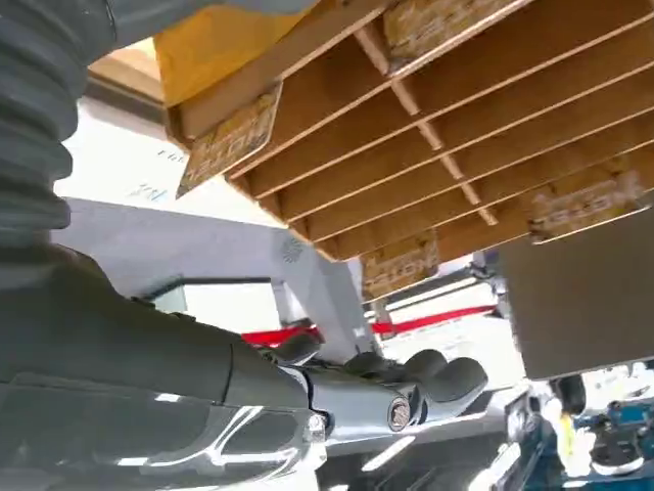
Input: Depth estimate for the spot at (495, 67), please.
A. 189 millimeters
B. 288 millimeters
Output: A.
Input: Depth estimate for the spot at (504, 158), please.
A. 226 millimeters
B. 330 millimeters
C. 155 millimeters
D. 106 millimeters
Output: A.
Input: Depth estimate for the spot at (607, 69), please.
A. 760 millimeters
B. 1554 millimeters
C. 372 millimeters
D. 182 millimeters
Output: D.
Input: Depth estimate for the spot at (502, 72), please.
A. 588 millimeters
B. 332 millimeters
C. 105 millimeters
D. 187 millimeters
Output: D.
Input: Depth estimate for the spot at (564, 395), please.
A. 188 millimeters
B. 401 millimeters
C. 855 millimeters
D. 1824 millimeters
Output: D.
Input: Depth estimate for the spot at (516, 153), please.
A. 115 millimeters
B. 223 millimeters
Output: B.
